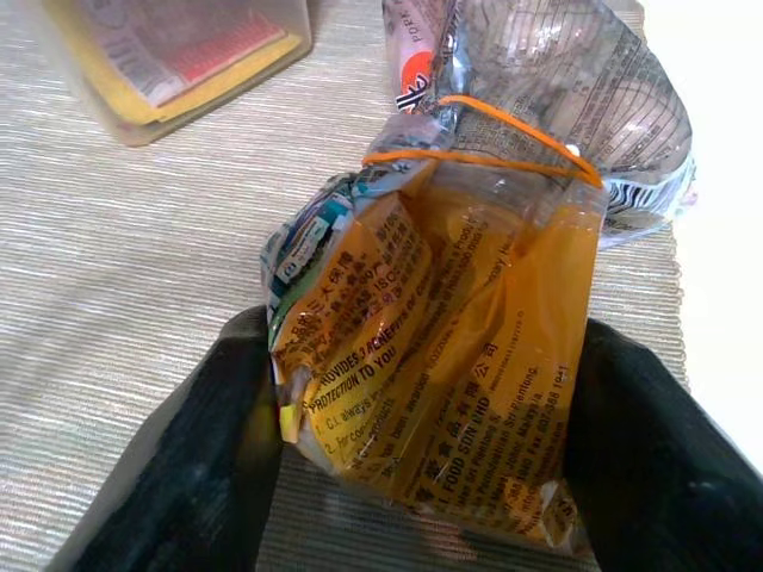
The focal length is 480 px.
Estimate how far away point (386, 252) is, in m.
0.082
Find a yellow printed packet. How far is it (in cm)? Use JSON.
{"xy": [427, 283], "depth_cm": 8.7}
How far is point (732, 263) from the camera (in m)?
0.126
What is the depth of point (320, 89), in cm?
16.8
